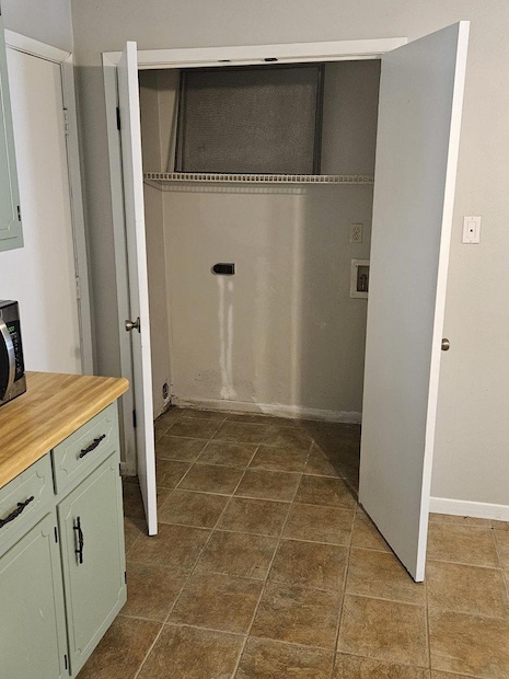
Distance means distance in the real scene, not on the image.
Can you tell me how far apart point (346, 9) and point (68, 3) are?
1.33 m

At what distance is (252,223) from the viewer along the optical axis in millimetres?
4139

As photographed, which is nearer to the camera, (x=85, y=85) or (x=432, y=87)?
(x=432, y=87)

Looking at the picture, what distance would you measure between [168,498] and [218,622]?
991mm

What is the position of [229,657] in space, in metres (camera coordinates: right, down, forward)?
(-0.09, 1.10, 2.21)

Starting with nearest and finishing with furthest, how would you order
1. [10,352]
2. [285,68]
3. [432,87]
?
[10,352] → [432,87] → [285,68]

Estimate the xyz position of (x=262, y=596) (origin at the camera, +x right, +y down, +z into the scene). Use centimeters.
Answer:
(3, 102, 254)

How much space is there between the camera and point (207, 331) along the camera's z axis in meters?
4.42

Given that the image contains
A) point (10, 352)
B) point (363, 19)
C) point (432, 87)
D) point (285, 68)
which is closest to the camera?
point (10, 352)

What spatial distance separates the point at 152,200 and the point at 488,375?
7.75 ft

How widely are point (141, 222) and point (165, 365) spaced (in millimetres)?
1964

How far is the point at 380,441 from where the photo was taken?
296 centimetres

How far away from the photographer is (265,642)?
2282 millimetres

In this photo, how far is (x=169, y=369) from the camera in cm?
454

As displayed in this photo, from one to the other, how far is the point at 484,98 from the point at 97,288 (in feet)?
6.78

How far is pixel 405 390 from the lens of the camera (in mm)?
2679

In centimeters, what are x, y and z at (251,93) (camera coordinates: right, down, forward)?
(-2, -147, 380)

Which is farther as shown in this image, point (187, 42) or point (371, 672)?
point (187, 42)

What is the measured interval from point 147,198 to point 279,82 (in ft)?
3.54

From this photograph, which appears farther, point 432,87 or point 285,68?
point 285,68

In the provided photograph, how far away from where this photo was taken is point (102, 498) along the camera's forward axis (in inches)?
84.0

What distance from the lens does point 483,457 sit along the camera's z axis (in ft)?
10.0

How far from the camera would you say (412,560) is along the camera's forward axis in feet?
8.69
